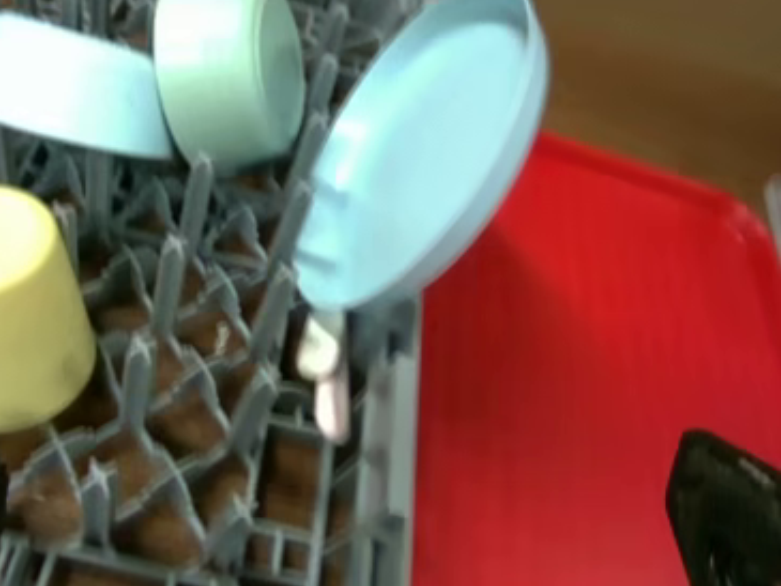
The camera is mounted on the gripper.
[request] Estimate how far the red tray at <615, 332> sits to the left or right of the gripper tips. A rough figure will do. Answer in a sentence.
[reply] Laterally, the red tray at <615, 332> lies away from the gripper tips by 7 inches to the right.
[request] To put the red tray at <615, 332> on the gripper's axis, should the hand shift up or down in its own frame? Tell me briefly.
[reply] It's down.
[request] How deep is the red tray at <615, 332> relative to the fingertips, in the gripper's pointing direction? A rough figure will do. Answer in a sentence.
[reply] The remaining forward travel before the fingers are even with the red tray at <615, 332> is 12 inches.
